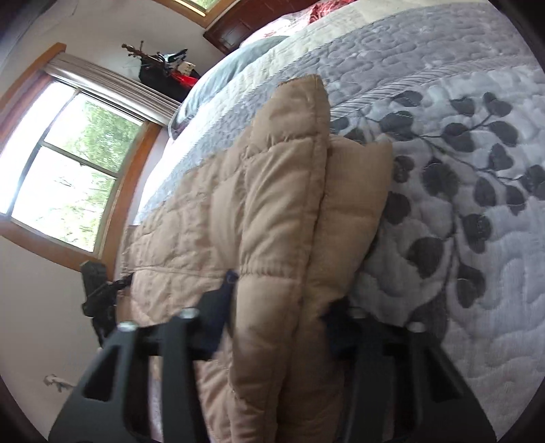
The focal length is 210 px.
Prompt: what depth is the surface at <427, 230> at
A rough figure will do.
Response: 9 cm

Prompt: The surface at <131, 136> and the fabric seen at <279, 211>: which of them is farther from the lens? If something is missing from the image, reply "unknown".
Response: The surface at <131, 136>

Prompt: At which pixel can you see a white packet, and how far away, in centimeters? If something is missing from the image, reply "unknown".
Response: unknown

